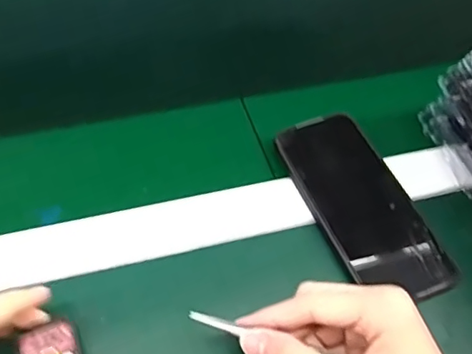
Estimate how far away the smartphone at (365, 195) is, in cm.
41.1
